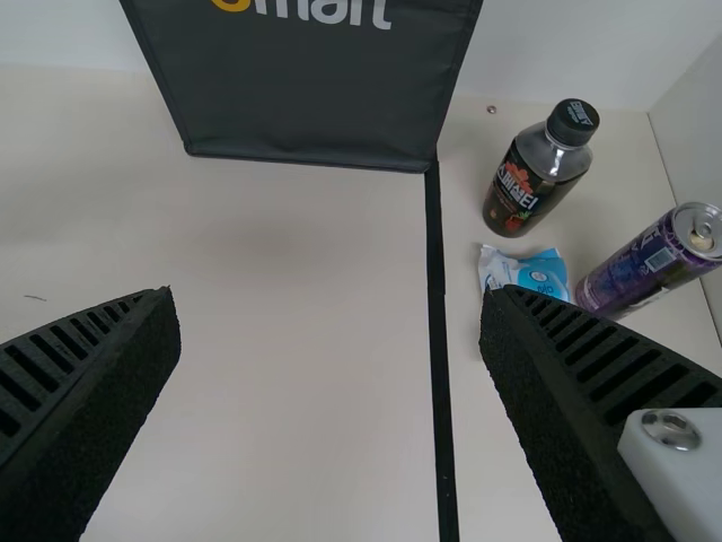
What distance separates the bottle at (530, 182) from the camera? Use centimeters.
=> Measured from the camera, the bottle at (530, 182) is 41.9 cm away.
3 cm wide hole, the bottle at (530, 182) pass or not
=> no
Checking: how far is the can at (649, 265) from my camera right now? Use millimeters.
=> The distance from the camera to the can at (649, 265) is 381 mm.
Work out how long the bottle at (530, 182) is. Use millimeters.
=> Lengthwise, the bottle at (530, 182) comes in at around 162 mm.
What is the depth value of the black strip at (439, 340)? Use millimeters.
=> In camera coordinates, the black strip at (439, 340) has a depth of 451 mm.
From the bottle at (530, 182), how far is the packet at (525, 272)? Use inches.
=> From the bottle at (530, 182) to the packet at (525, 272) it is 3.4 in.
